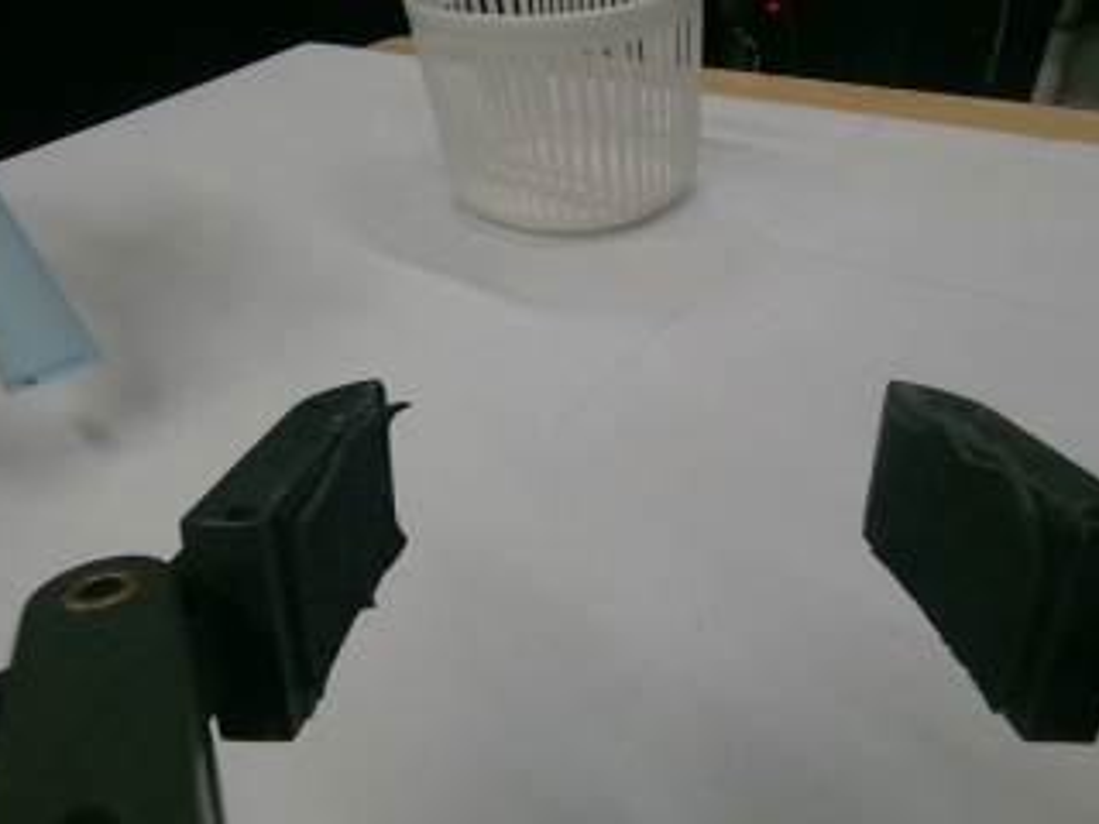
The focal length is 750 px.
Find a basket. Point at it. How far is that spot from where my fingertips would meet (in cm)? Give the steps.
Where the fingertips would meet: pixel (631, 455), depth ≈ 11.2 cm
Basket: pixel (561, 77), depth ≈ 28.4 cm
Forward = object depth - fingertip depth = 28.4 - 11.2 = 17.2 cm
Right of the fingertips ≈ -1.3 cm
Down from the fingertips ≈ -13.4 cm
Total distance = √(forward² + right² + down²) = √(17.2² + (-1.3)² + (-13.4)²) = 21.8 cm
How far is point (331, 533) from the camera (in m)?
0.078
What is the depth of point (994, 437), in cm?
8.4
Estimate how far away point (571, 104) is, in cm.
29.2
